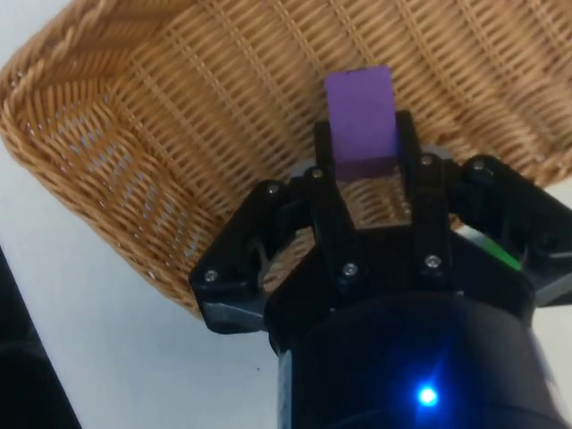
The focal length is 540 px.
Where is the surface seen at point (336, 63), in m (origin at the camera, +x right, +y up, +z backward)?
(0.026, 0.085, -0.288)

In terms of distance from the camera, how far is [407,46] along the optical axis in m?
0.279

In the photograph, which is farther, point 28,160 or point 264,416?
point 264,416

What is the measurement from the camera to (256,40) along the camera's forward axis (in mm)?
288

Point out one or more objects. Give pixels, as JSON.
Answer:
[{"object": "block", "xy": [361, 121]}]

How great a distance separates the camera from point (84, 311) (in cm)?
42.1

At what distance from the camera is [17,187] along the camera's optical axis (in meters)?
0.370

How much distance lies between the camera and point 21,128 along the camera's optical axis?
0.918 feet

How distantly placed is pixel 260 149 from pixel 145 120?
0.230ft

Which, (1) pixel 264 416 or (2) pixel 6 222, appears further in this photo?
(1) pixel 264 416

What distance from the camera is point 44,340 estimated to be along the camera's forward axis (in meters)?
0.446

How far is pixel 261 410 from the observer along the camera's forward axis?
0.447 metres

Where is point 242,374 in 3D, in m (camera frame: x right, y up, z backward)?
(-0.036, -0.119, -0.429)

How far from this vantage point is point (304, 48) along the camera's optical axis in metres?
0.286

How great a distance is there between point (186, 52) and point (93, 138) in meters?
0.072

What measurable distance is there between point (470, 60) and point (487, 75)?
12 mm

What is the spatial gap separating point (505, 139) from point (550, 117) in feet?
0.073

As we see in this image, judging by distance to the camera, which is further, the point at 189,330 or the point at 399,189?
the point at 189,330
